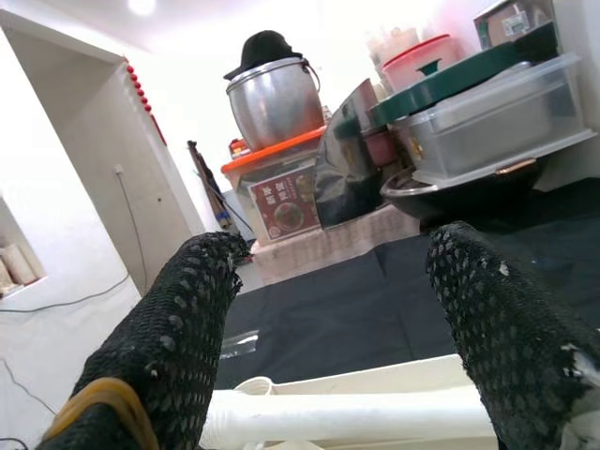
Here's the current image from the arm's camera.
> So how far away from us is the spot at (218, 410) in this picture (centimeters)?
Roughly 35.1 centimeters
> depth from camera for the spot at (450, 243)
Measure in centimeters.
Roughly 9.2 centimeters
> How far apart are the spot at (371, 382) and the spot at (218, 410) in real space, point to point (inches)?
Roughly 5.6 inches
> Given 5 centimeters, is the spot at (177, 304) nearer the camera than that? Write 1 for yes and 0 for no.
0
